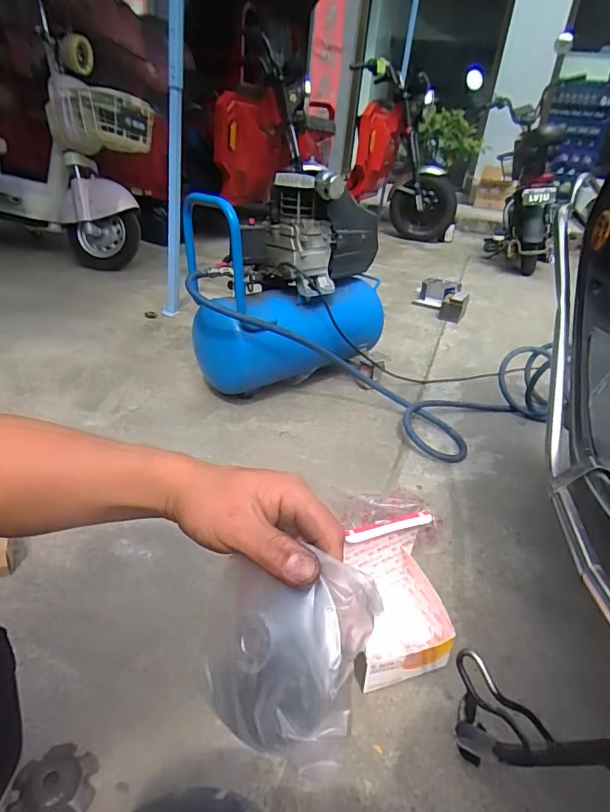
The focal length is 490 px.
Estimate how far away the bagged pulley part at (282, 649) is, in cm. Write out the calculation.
Edges: (310, 546), (312, 777)
Physical size ≈ 14.3 cm
Size in pixels = √((312 − 310)² + (777 − 546)²) = 231 px
Distance = focal length × physical size ÷ size in pixels = 490 × 14.3 ÷ 231 = 30.3 cm
